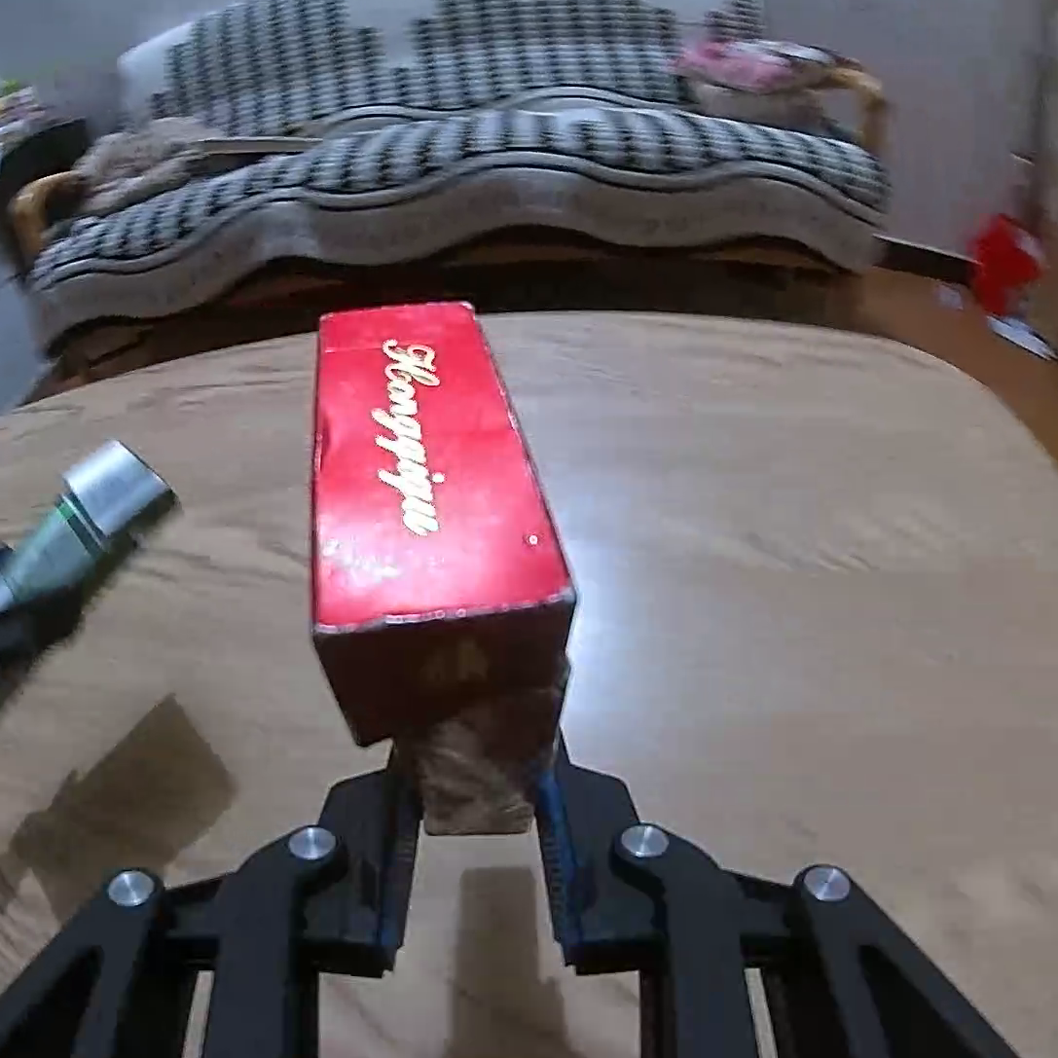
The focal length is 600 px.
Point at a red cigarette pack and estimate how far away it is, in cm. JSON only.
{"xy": [445, 601], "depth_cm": 5.3}
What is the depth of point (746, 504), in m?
0.255
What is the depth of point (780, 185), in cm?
69.1
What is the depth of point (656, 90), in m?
0.933
